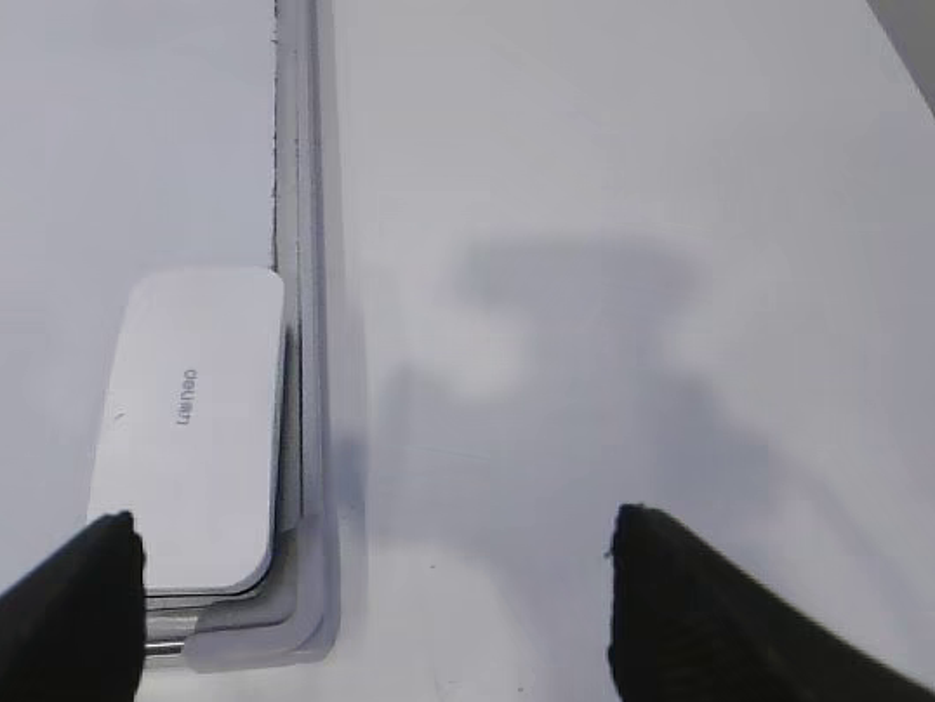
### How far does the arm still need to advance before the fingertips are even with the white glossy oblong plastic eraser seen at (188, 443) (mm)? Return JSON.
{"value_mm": 164}

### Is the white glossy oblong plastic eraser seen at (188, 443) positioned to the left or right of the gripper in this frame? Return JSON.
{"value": "left"}

